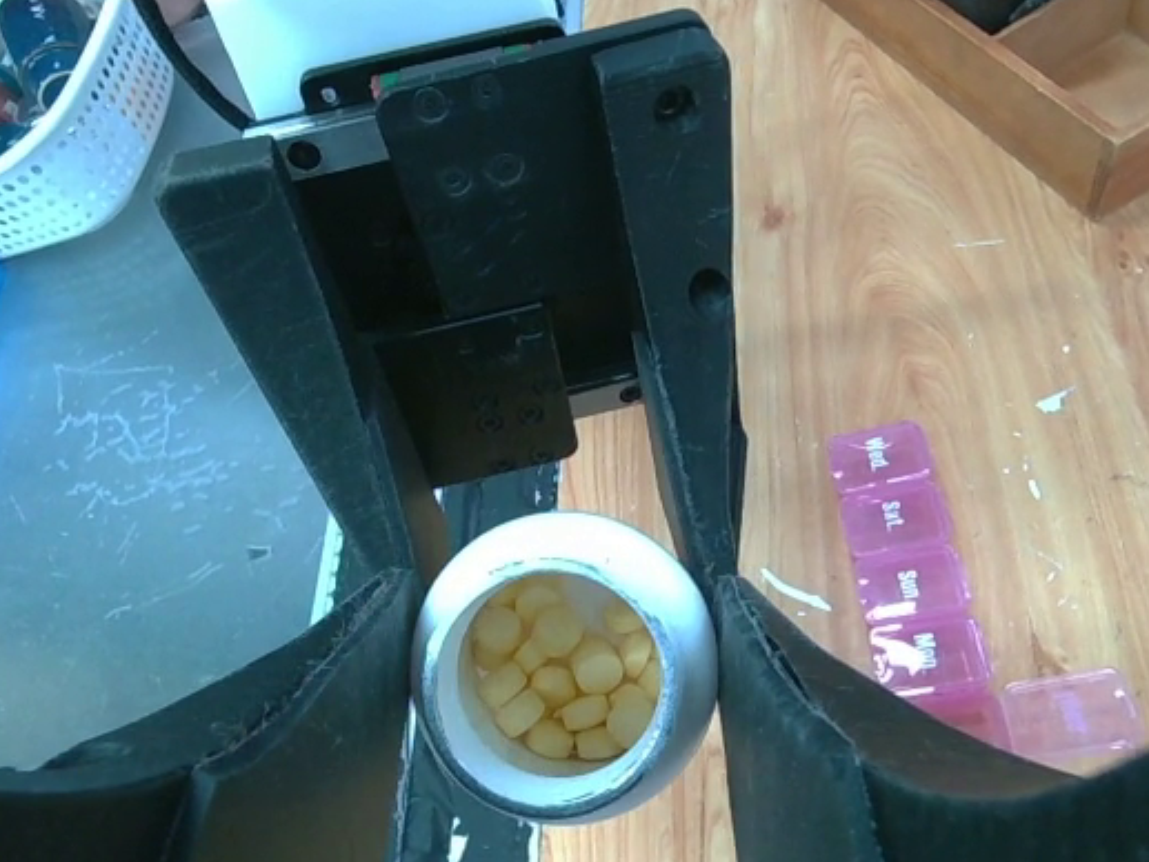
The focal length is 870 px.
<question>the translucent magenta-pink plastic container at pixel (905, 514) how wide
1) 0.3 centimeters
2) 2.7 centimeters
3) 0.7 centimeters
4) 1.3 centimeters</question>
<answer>2</answer>
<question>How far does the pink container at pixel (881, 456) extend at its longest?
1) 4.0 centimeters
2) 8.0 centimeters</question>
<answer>1</answer>
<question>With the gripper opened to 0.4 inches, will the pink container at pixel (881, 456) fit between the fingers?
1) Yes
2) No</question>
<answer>2</answer>
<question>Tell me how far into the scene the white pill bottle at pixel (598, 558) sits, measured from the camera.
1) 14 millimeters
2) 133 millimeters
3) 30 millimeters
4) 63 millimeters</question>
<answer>2</answer>
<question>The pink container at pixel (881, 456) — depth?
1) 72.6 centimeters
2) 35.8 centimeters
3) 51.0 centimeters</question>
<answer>2</answer>
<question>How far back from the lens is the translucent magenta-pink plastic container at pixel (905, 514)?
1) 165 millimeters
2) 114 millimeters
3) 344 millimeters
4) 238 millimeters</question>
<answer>3</answer>
